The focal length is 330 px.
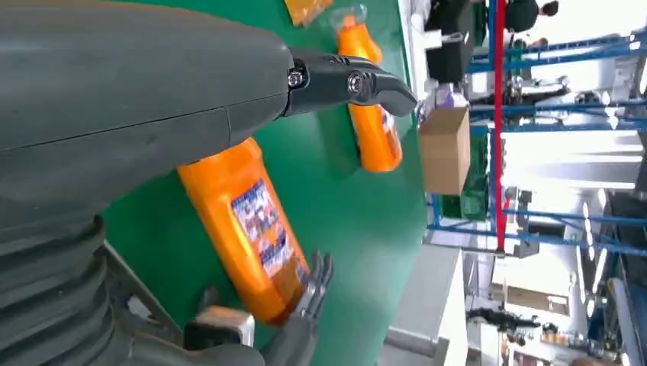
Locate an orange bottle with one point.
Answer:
[252, 229]

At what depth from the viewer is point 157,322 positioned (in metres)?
0.291

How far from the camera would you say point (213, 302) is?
1.092 ft

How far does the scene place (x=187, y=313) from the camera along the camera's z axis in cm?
31.8

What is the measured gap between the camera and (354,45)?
1.615 ft
